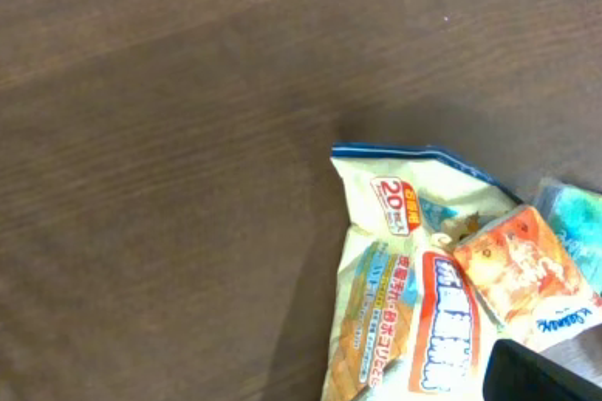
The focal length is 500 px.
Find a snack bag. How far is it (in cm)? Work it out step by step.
Pixel: (543, 302)
Edges: (488, 226), (568, 336)
Size in pixels = √((568 - 488)² + (336 - 226)²) = 136 px
Physical size ≈ 7.7 cm
Distance = focal length × physical size / size in pixels = 500 × 7.7 / 136 = 28.3 cm
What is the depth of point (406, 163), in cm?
31.8
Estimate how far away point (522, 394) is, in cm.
8.0
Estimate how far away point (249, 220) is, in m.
0.350
